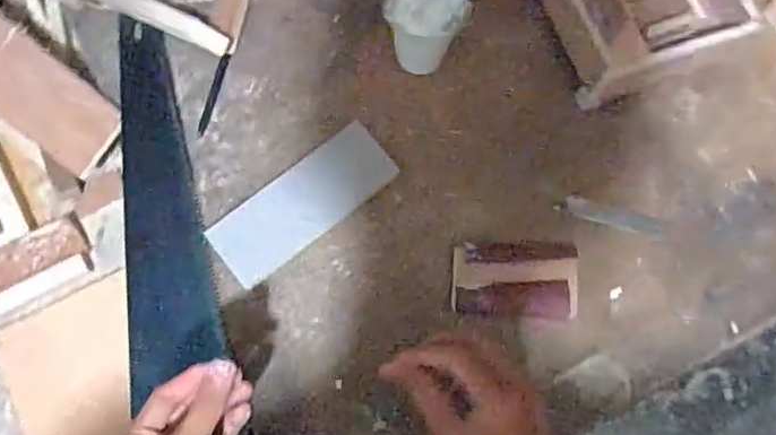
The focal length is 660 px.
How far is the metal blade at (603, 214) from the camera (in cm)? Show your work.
Endpoints: (555, 204), (666, 229)
Real size: about 10.3 cm
Size in pixels = sqrt((666 - 555)^2 + (229 - 204)^2) = 114 px
Distance = focal length * real size / size in pixels = 660 * 10.3 / 114 = 59.6 cm
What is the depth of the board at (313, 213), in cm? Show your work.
Endpoints: (224, 265), (381, 146)
Real size: about 17.5 cm
Size in pixels = sqrt((381 - 224)^2 + (265 - 146)^2) = 197 px
Distance = focal length * real size / size in pixels = 660 * 17.5 / 197 = 58.6 cm
